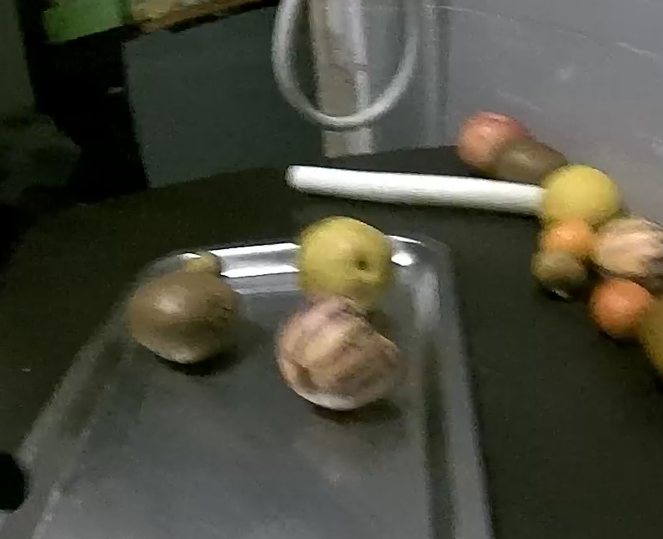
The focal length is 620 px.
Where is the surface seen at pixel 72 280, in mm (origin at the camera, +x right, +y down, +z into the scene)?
(-204, 0, 463)

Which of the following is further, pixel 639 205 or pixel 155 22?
pixel 155 22

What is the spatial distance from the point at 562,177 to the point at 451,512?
266 mm

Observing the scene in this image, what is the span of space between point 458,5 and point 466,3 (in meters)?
0.026

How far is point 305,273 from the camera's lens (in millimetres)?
334

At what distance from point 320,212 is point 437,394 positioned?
259 mm

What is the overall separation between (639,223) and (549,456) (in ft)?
0.522

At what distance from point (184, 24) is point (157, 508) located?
1107mm

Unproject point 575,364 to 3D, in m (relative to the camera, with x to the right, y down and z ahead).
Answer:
(0.122, 0.045, 0.293)

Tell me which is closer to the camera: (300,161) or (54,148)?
(300,161)

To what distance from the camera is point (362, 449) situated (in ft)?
0.837

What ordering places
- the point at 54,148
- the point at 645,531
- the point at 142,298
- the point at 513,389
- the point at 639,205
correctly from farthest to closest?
the point at 54,148
the point at 639,205
the point at 142,298
the point at 513,389
the point at 645,531

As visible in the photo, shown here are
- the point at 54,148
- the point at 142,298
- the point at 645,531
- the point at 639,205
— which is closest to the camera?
the point at 645,531

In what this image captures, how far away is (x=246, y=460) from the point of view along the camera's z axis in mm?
259

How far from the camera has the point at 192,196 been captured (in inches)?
22.99

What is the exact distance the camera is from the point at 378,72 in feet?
2.784

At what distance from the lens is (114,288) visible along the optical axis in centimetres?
43.6

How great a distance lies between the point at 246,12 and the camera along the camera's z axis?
3.686ft

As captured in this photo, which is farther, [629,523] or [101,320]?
[101,320]

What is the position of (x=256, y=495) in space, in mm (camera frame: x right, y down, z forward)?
(-32, 90, 240)

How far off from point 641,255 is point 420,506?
0.631 ft

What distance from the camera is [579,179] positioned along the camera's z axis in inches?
15.21

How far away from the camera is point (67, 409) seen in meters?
0.287
